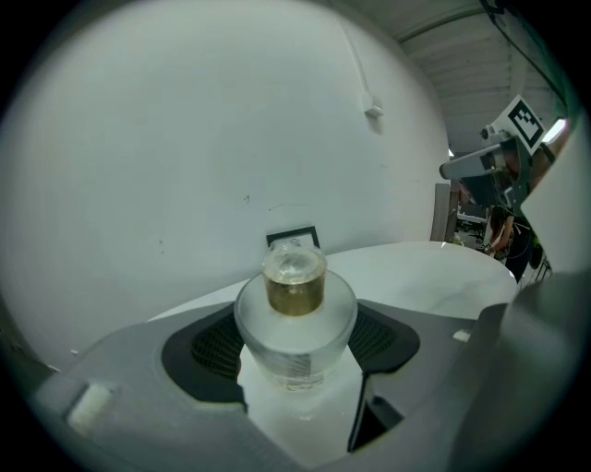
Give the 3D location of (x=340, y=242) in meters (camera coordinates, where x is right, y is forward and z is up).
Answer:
(0.161, 0.494, -0.032)

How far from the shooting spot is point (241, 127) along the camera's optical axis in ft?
0.955

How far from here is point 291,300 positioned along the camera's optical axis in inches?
2.12

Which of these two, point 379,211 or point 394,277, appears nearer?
point 394,277

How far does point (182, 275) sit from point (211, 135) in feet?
1.210

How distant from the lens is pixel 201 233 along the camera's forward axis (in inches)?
12.21

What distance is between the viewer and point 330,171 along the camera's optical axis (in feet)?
1.383

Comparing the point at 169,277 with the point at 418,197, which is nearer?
the point at 169,277

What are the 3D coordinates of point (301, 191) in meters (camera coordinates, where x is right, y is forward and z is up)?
(0.016, 0.397, 0.126)

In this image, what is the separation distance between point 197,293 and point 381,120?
0.984 meters

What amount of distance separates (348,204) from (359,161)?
174mm

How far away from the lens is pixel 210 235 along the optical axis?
0.320m

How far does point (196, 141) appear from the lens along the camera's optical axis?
0.840ft

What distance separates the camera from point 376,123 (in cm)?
46.6

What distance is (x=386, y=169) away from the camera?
537mm

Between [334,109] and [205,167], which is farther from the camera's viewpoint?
[334,109]

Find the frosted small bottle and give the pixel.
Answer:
(295,319)

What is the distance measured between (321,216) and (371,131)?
0.441 m
